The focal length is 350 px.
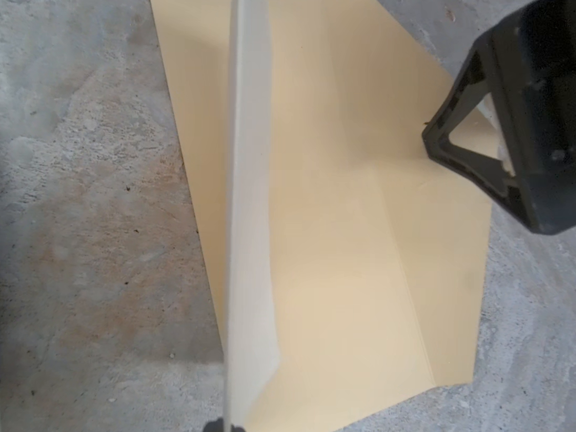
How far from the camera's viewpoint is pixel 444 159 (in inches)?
7.64

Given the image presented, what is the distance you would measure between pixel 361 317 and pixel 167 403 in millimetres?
104

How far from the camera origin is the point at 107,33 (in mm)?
159

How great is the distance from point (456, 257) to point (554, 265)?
0.09 metres

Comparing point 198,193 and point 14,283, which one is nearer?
point 14,283

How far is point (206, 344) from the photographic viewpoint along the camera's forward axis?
0.487ft

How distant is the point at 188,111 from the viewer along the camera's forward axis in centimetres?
17.0

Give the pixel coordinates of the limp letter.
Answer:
(246, 174)

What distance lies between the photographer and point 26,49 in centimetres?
14.0

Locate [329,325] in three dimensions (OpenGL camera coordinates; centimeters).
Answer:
(1.8, -5.1, -17.9)

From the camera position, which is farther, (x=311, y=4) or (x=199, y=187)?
(x=311, y=4)

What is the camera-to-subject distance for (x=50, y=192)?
132 millimetres

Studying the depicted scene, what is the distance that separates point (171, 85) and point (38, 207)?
0.08m

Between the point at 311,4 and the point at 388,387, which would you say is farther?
the point at 311,4

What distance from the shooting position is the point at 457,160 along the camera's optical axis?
18.4 centimetres

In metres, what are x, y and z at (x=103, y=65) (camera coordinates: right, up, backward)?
(-0.087, 0.066, -0.155)

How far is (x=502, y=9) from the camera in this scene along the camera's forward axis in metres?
0.31

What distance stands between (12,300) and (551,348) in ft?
0.99
